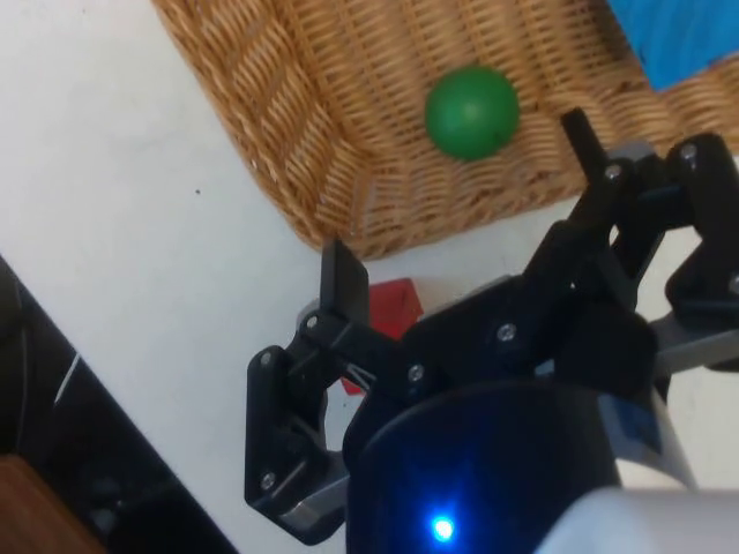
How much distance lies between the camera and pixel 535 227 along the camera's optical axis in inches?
15.62

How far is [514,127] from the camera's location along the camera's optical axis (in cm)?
32.9

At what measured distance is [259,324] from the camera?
0.476 meters

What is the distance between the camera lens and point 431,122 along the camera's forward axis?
32.9 cm

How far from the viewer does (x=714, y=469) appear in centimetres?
47.3

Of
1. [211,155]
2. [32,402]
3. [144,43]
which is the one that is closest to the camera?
[144,43]

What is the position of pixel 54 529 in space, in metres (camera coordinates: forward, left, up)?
(0.722, 0.323, -0.244)

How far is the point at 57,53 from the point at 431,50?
8.27 inches

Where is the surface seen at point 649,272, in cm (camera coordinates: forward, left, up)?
(40.0, -15.7, 0.9)

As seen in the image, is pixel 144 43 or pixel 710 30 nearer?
pixel 710 30

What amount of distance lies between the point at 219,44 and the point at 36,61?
0.477 ft

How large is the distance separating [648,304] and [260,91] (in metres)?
0.249

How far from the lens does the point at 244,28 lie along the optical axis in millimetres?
328

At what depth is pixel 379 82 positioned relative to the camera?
1.154 ft

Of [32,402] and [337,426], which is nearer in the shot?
[337,426]

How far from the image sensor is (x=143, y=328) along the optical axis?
1.635ft

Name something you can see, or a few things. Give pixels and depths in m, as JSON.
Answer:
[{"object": "red cube", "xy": [389, 315], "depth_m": 0.407}, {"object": "blue cube", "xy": [688, 40], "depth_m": 0.269}, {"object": "green ball", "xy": [470, 112], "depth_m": 0.319}, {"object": "wicker basket", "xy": [299, 127], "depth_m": 0.355}]
